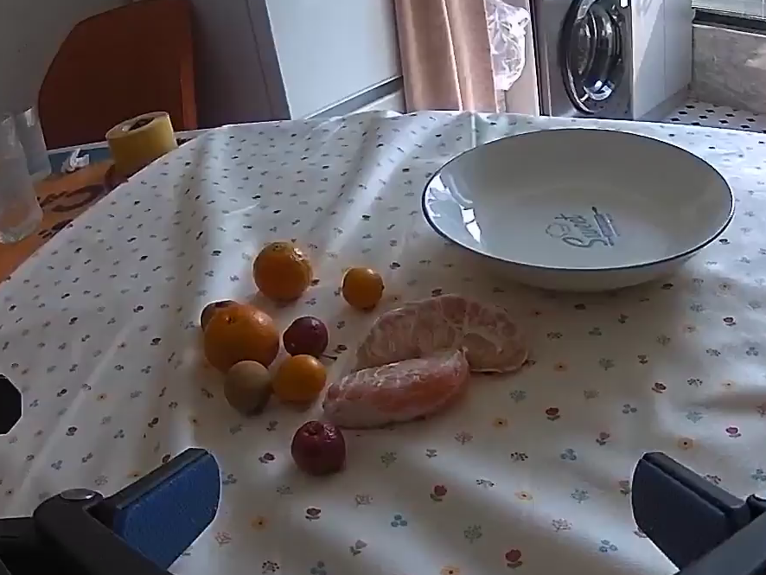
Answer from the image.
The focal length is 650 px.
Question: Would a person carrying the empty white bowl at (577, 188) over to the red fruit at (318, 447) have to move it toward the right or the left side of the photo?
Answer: Left

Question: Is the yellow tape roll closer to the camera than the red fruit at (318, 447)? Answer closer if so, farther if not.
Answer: Farther

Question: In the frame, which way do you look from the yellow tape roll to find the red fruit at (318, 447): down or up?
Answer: Down

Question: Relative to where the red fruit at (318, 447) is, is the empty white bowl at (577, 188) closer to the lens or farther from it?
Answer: Farther

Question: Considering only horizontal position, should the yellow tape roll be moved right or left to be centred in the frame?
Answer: Right

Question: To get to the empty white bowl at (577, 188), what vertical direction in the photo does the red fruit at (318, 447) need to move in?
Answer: Up

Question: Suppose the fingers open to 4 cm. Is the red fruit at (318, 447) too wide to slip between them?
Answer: No

